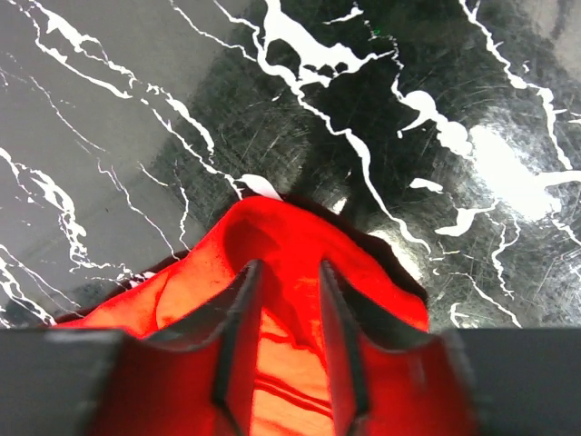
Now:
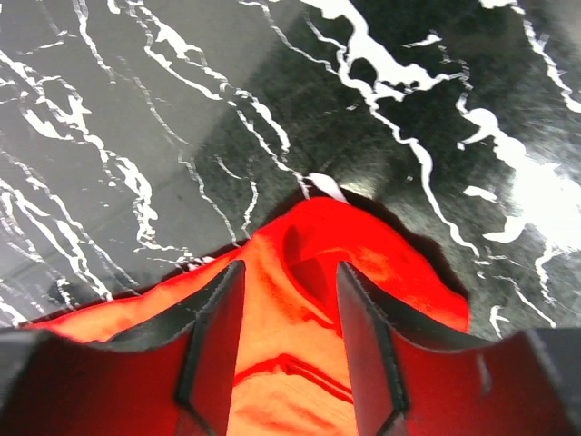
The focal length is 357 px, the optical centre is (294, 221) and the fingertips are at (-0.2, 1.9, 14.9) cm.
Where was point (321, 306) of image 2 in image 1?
[275, 317]
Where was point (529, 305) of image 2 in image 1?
[488, 300]
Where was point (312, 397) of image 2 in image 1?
[277, 409]
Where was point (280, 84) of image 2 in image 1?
[193, 76]
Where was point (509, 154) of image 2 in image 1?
[453, 141]
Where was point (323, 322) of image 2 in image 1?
[278, 335]
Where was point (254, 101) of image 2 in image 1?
[169, 97]
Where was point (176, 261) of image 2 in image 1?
[116, 278]
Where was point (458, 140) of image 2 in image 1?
[397, 128]
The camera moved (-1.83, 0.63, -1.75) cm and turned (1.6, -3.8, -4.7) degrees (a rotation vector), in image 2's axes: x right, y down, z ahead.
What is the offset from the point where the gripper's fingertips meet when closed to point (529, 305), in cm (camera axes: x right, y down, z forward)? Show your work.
Match in image 1: (488, 300)
Lens distortion: small
Corrected for the turn = (488, 300) rotated by (-1.6, 3.8, 4.7) degrees = (513, 331)
Disparity in y = 331 - 305 = 26 px
Pixels from centre = 331 - 221 = 110 px
Depth = (focal length × move down - pixels from centre × move ahead) / disparity = (357 × 0.63 - 110 × (-1.75)) / 26 = (224.91 - (-192.5)) / 26 = 417.41 / 26 = 16.1 cm
Right of the camera ≈ 10.8 cm
Down from the camera ≈ 3.8 cm
Offset = (right, down, depth) - fingertips = (10.8, 3.8, 16.1) - (-0.2, 1.9, 14.9) = (11.0, 1.9, 1.2) cm
Between the fingers? no
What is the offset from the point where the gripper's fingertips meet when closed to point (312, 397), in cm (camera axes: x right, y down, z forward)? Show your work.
Match in image 1: (277, 409)
Lens distortion: small
Corrected for the turn = (277, 409) rotated by (-1.6, 3.8, 4.7) degrees = (285, 420)
Disparity in x = 285 - 312 = -27 px
Pixels from centre = 285 - 294 = -9 px
Depth = (focal length × move right - pixels from centre × move ahead) / disparity = (357 × (-1.83) - (-9) × (-1.75)) / (-27) = (-653.31 - 15.75) / (-27) = -669.06 / (-27) = 24.8 cm
Right of the camera = (x - centre x) × depth / focal length = (312 - 294) × 24.8 / 357 = 1.3 cm
Down from the camera = (y - centre y) × depth / focal length = (397 - 221) × 24.8 / 357 = 12.2 cm
Offset = (right, down, depth) - fingertips = (1.3, 12.2, 24.8) - (-0.2, 1.9, 14.9) = (1.5, 10.3, 9.9) cm
Between the fingers? no
